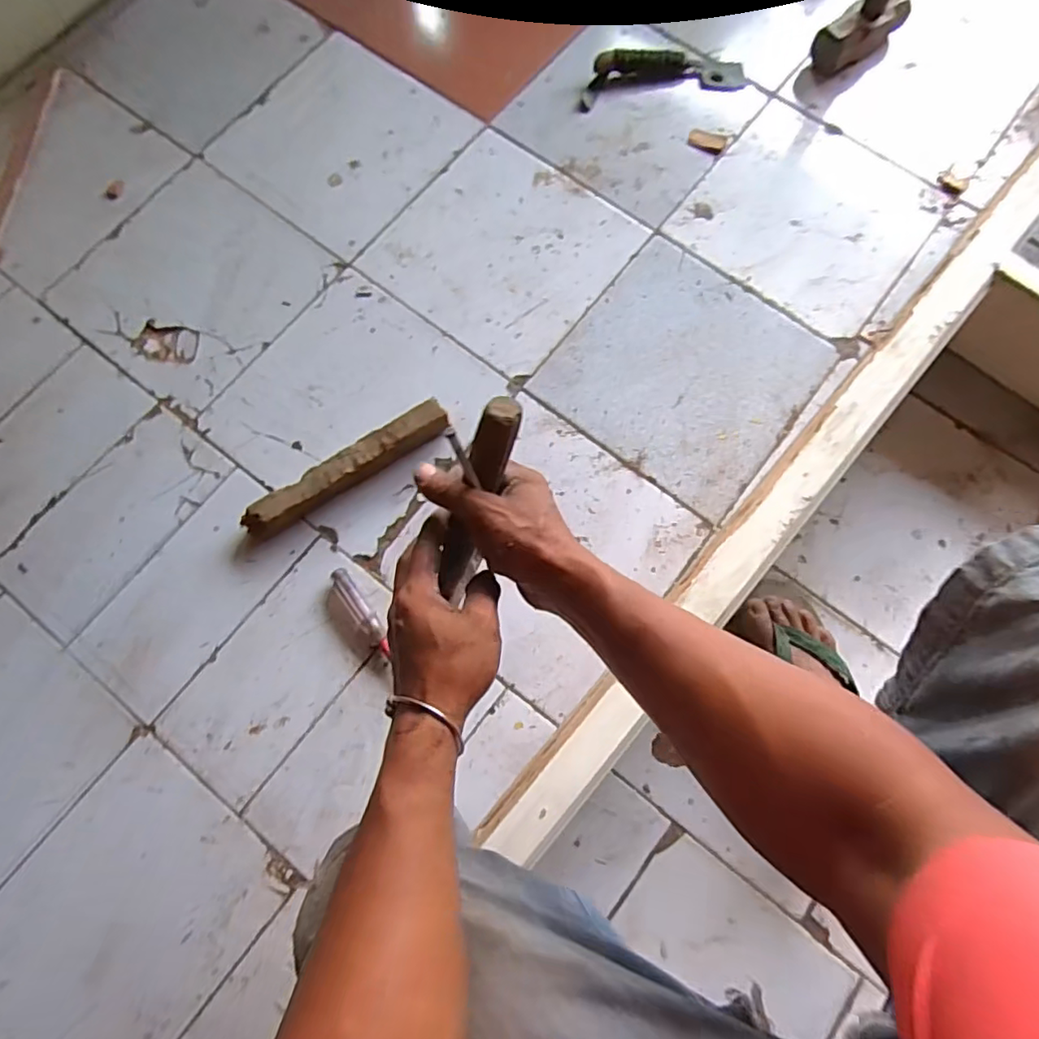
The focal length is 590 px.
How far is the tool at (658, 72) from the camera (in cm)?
91.7
